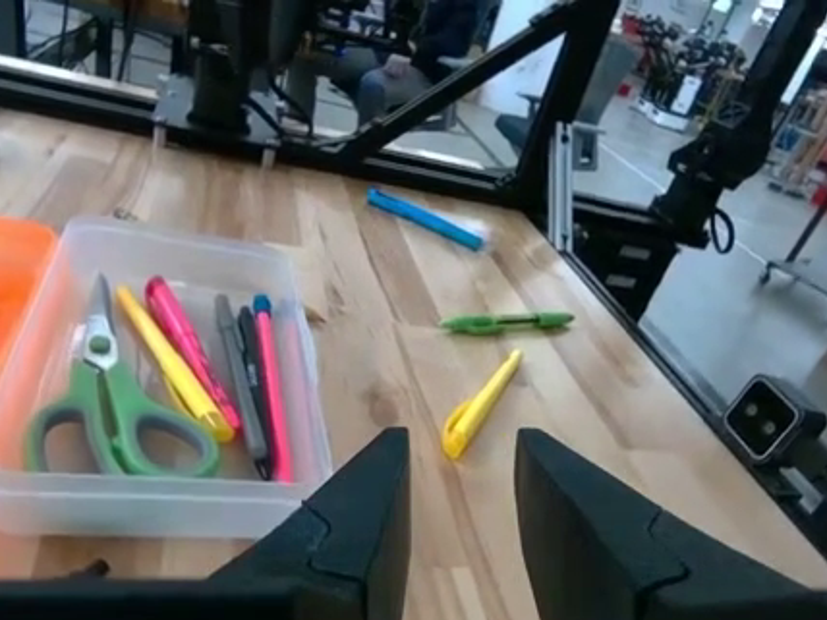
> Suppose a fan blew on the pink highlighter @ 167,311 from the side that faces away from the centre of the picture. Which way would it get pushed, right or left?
right
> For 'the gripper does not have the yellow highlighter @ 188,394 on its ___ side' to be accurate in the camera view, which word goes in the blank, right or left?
right
